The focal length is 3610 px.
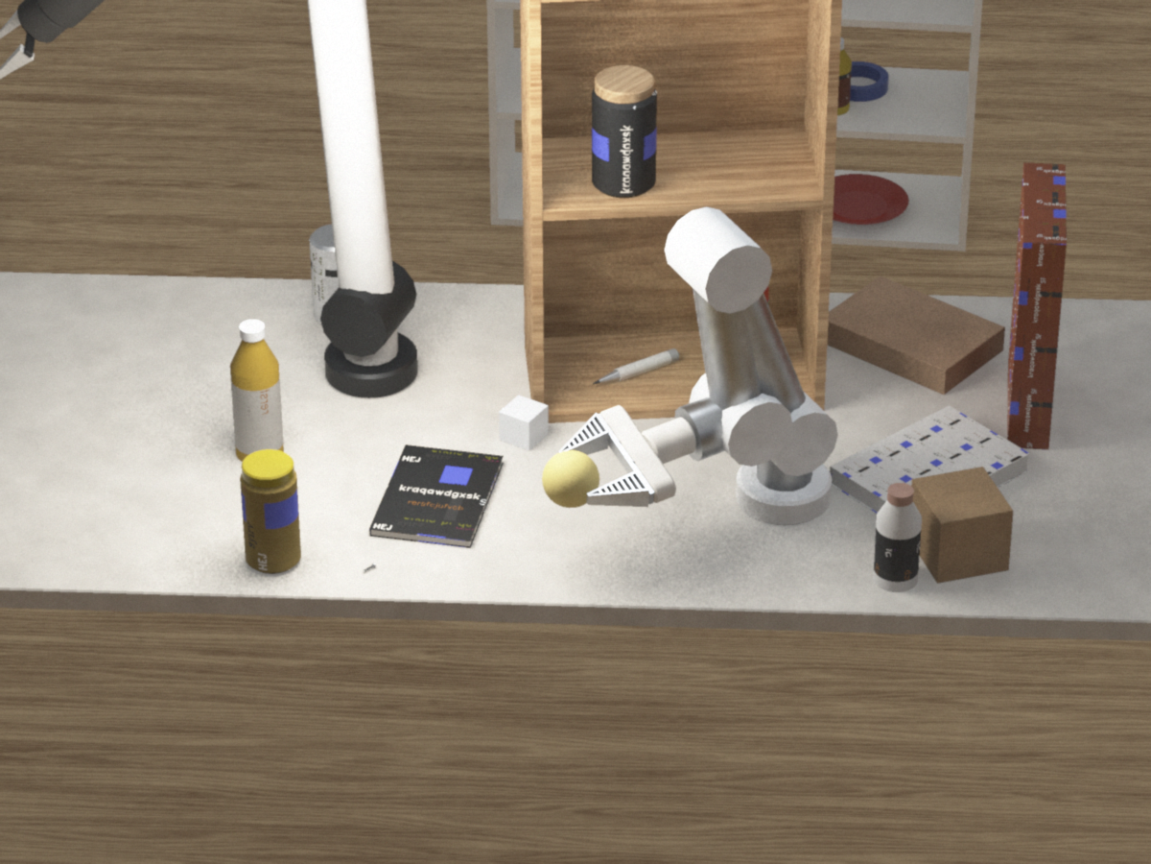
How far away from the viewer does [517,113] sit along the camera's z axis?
6292 mm

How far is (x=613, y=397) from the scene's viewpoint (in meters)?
4.51

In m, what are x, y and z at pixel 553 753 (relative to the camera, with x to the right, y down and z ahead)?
(-0.031, 0.462, 5.205)

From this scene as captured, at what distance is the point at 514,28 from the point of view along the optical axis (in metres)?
7.04

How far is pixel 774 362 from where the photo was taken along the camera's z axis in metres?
4.18

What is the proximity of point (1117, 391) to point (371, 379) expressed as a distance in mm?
937

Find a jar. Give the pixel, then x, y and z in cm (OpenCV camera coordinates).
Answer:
(270,512), at (-35.1, 9.2, 416.8)

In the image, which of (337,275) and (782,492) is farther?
(337,275)

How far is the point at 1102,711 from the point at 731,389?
133.2 centimetres

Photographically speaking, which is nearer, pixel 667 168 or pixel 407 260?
pixel 667 168

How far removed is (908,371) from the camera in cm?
455.3

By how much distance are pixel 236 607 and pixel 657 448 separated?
52.3 cm

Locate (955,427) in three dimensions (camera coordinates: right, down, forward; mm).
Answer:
(466, -5, 4426)

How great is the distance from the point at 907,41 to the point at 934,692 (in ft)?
6.64

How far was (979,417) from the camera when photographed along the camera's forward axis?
4492mm

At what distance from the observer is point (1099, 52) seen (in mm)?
6950

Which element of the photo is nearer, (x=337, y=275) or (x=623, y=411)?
(x=623, y=411)

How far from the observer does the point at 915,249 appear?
635.2cm
